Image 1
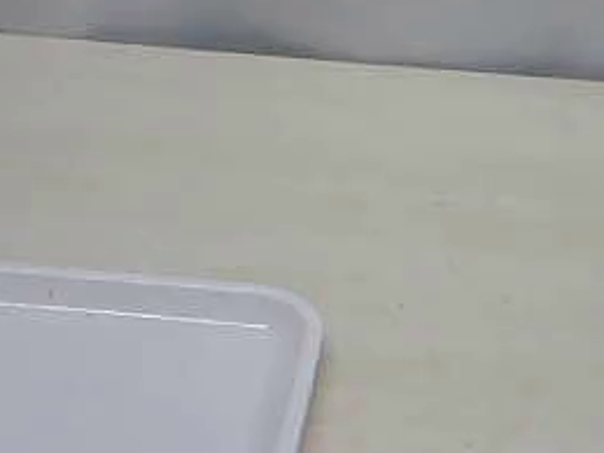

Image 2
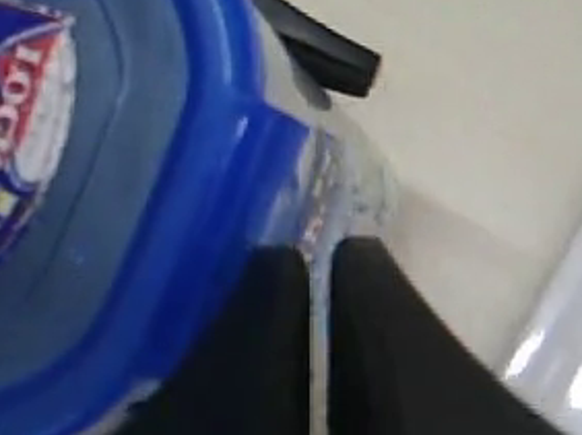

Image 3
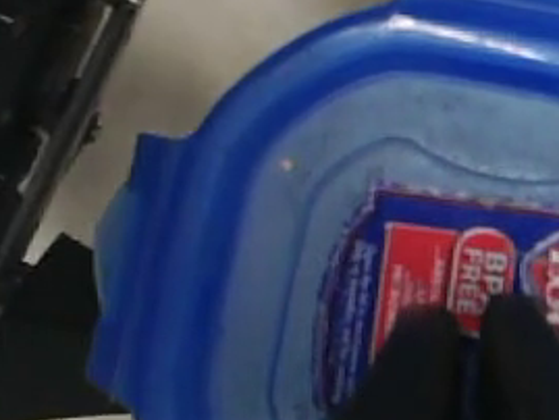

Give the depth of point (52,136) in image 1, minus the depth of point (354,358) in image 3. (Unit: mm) 484 mm
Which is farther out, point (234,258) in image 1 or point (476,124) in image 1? point (476,124) in image 1
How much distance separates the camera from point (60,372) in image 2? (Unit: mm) 115 mm
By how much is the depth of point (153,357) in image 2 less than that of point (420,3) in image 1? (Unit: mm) 549 mm
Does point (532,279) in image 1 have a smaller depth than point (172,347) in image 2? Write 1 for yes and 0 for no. 0
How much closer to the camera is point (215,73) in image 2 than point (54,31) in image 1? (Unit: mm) 613 mm
